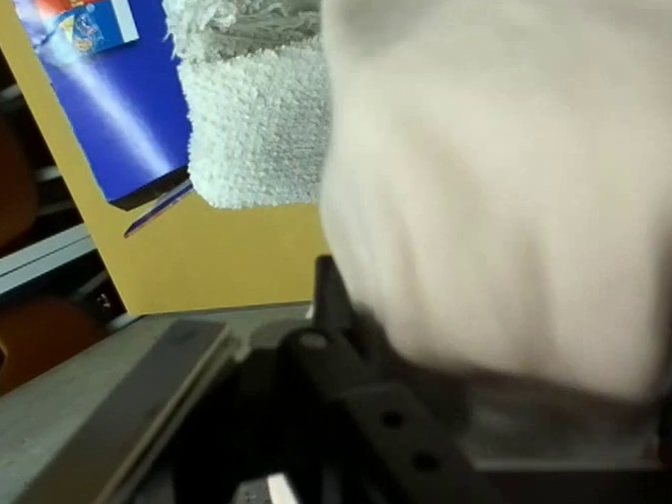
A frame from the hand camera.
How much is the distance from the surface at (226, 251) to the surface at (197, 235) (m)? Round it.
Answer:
0.05 m
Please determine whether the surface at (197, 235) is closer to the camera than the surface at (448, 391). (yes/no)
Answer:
no
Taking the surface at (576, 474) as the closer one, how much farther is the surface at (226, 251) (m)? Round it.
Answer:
0.76 m
